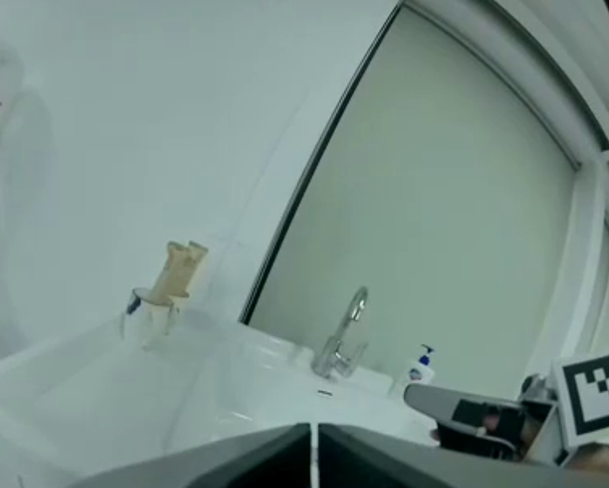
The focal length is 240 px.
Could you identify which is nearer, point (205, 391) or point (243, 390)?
point (205, 391)

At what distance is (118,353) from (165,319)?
10.4cm

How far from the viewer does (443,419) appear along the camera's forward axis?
0.147m

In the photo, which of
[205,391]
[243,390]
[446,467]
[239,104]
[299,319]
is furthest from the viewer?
[299,319]

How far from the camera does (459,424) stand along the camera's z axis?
0.137 metres

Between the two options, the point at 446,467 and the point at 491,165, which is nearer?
the point at 446,467

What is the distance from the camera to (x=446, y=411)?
0.150 m

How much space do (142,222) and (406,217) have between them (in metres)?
0.858

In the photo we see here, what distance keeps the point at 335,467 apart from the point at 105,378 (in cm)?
32.4

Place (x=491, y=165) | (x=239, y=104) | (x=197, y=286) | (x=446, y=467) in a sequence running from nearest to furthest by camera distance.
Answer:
(x=446, y=467) < (x=197, y=286) < (x=239, y=104) < (x=491, y=165)

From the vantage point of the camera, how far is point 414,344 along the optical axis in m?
0.855

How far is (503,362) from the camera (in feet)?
3.140

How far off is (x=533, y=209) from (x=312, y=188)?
125.0 cm

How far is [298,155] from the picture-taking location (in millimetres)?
680

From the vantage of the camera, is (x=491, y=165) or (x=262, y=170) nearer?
(x=262, y=170)

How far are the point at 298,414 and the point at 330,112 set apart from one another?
0.819m

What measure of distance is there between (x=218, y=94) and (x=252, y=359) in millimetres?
727

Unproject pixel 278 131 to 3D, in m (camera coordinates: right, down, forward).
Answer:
(-0.072, -0.314, 0.679)

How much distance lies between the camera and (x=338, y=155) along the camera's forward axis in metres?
0.874

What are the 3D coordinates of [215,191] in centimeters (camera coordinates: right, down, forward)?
(-23.0, -14.2, 63.7)

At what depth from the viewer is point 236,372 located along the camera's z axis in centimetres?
45.9

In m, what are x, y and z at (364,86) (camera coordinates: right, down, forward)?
(0.227, -0.644, 0.932)

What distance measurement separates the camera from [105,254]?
57.3 centimetres
